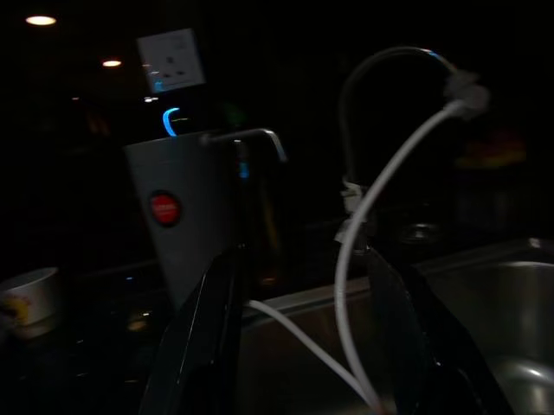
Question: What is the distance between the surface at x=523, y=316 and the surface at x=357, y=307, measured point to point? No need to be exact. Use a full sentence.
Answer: The surface at x=523, y=316 and the surface at x=357, y=307 sit about 24 centimeters from each other.

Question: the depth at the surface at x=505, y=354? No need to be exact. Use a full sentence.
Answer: Seen from the camera, the surface at x=505, y=354 lies at a depth of 52 centimeters.

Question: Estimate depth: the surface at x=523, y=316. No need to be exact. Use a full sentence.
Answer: From the lens, the surface at x=523, y=316 is about 50 centimeters away.

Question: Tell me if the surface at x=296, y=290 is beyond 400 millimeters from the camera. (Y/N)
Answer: Y

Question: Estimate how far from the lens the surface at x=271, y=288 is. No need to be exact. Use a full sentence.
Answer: In camera coordinates, the surface at x=271, y=288 has a depth of 53 centimeters.

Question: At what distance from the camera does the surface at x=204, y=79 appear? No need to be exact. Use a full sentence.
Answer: The surface at x=204, y=79 is at a depth of 55 centimeters.

